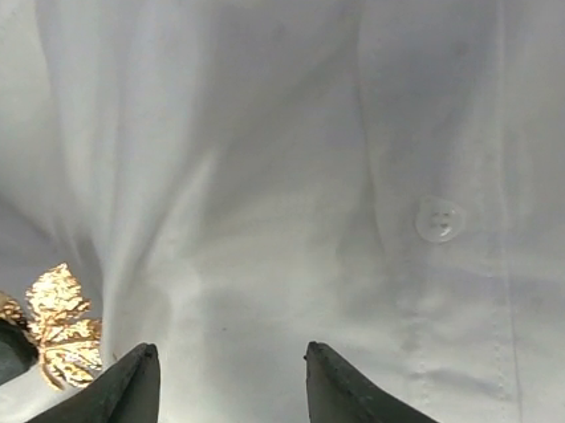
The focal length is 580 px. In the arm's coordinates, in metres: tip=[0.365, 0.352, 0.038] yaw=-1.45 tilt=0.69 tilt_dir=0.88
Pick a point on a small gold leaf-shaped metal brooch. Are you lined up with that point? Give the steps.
Small gold leaf-shaped metal brooch: pixel (62, 336)
Spot straight below the gripper: (278, 313)
Error right in the image ~ -0.051 m
Error up in the image ~ -0.003 m
Image right, in the arm's axes = (cos(yaw), sin(yaw)) = (cos(-1.45), sin(-1.45)) = (0.121, -0.993)
Image up, in the arm's axes = (-sin(yaw), cos(yaw)) = (0.993, 0.121)
Move = error right * image right + error up * image up = -0.051 * (0.121, -0.993) + (-0.003) * (0.993, 0.121) = (-0.009, 0.050) m
New position = tip + move = (0.365, 0.352) + (-0.009, 0.050) = (0.356, 0.402) m
Distance to move = sqrt((-0.009)**2 + 0.050**2) = 0.051 m
Lined up (within 0.02 m)? 0.051 >= 0.02, so no
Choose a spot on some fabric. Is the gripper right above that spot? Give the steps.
Fabric: pixel (426, 163)
Spot straight below the gripper: (278, 313)
Error right in the image ~ 0.039 m
Error up in the image ~ 0.049 m
Image right, in the arm's axes = (cos(yaw), sin(yaw)) = (cos(-1.45), sin(-1.45)) = (0.121, -0.993)
Image up, in the arm's axes = (-sin(yaw), cos(yaw)) = (0.993, 0.121)
Move = error right * image right + error up * image up = 0.039 * (0.121, -0.993) + 0.049 * (0.993, 0.121) = (0.053, -0.033) m
New position = tip + move = (0.365, 0.352) + (0.053, -0.033) = (0.418, 0.319) m
Distance to move = sqrt(0.053**2 + (-0.033)**2) = 0.062 m
Lined up (within 0.02 m)? 0.062 >= 0.02, so no
